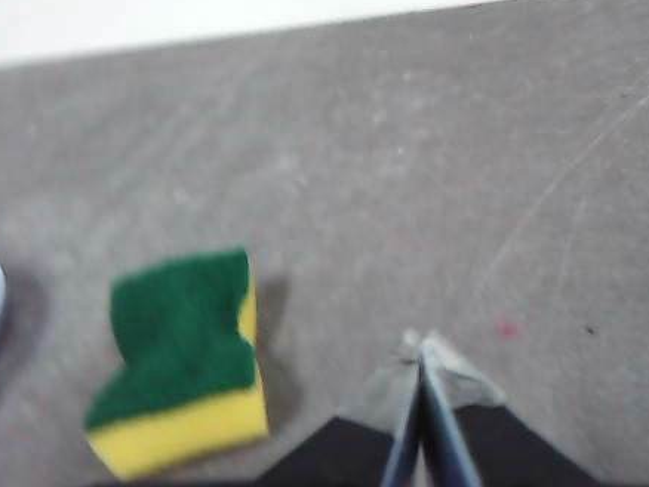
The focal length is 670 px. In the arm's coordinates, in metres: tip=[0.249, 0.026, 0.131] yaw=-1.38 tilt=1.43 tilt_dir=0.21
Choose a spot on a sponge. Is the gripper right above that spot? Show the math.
Sponge: at (184, 398)
Where the gripper would land: below the image
Offset right in the image ≈ -0.103 m
Offset up in the image ≈ 0.089 m
Image right, in the arm's axes = (cos(yaw), sin(yaw)) = (cos(-1.38), sin(-1.38)) = (0.190, -0.982)
Image up, in the arm's axes = (-sin(yaw), cos(yaw)) = (0.982, 0.190)
Move = offset right × image right + offset up × image up = -0.103 × (0.190, -0.982) + 0.089 × (0.982, 0.190) = (0.068, 0.118) m
New position = tip + move = (0.249, 0.026) + (0.068, 0.118) = (0.317, 0.144) m
Length of the move = √(0.068² + 0.118²) = 0.136 m
Lined up (within 0.02 m)? 0.136 ≥ 0.02, so no
